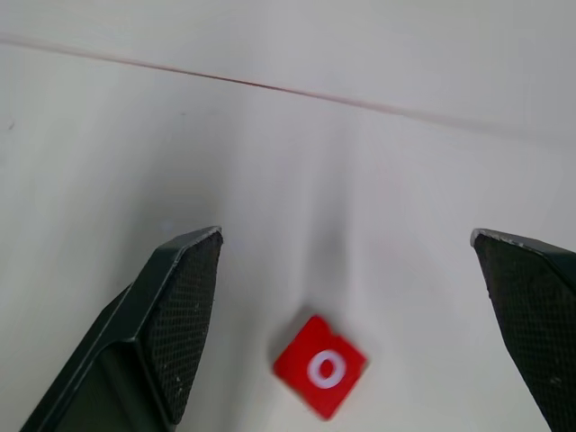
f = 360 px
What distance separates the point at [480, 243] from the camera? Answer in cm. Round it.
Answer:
10 cm
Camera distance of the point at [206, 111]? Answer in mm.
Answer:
228 mm
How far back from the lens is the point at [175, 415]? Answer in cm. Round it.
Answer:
7 cm
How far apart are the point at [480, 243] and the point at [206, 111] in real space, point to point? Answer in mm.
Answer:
183 mm
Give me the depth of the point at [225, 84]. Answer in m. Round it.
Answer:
0.24 m
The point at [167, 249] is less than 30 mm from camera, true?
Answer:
no
